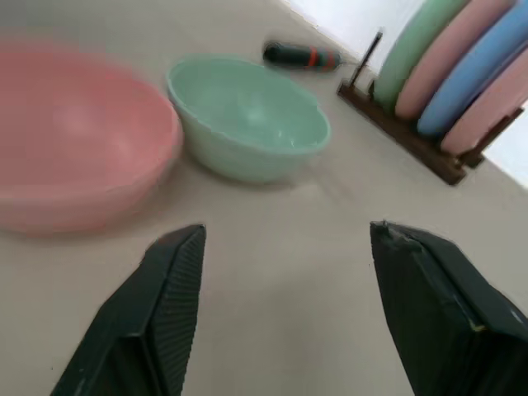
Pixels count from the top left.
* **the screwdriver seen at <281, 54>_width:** 1.2 inches.
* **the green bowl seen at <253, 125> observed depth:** 12.5 inches.
